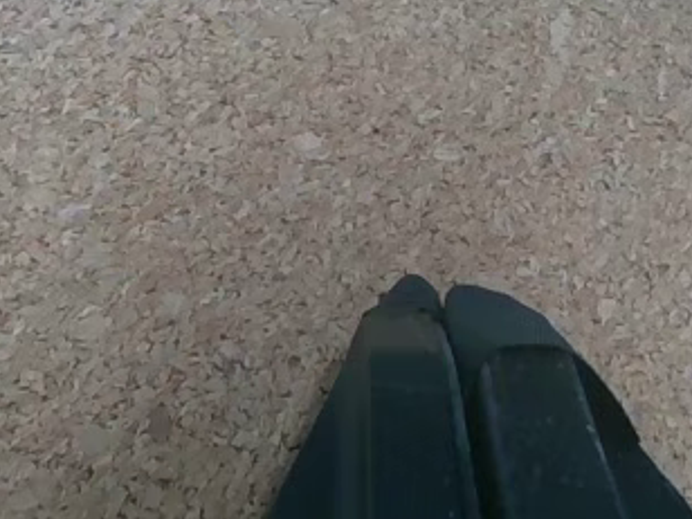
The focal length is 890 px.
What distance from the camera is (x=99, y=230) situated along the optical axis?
11.1 centimetres

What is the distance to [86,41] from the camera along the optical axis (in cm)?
12.8

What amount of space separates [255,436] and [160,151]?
4.2 centimetres

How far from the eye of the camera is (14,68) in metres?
0.12

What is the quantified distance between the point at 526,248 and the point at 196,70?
53 millimetres

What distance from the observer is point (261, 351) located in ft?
0.34

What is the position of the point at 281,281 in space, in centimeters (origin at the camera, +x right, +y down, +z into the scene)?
(-0.8, 0.3, 10.9)

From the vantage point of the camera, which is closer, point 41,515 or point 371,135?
point 41,515

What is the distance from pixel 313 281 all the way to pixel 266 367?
13mm

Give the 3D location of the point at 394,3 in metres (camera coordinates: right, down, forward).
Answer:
(0.008, -0.040, 0.137)

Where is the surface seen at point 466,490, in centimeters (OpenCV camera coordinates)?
(0.9, 1.7, 6.4)

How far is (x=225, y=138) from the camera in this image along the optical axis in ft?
0.40

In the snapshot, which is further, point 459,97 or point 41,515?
point 459,97

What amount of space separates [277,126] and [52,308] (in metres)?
0.04

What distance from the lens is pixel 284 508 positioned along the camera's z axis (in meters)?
0.07

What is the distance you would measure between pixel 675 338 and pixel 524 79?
45mm

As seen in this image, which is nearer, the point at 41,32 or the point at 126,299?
the point at 126,299

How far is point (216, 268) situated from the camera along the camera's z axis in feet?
0.36

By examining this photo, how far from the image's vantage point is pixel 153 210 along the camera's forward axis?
113mm

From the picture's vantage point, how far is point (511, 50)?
0.13 m

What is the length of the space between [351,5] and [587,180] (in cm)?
4.6
